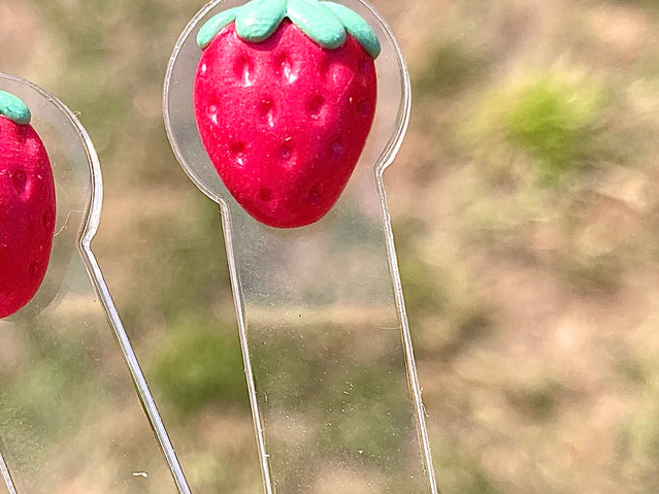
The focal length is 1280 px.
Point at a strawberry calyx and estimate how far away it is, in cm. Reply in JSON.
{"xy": [301, 15], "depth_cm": 10.7}
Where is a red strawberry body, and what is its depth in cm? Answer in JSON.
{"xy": [286, 116], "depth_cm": 10.7}
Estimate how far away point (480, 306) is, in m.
0.126
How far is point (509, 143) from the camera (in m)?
0.126
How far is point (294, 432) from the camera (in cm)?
12.2
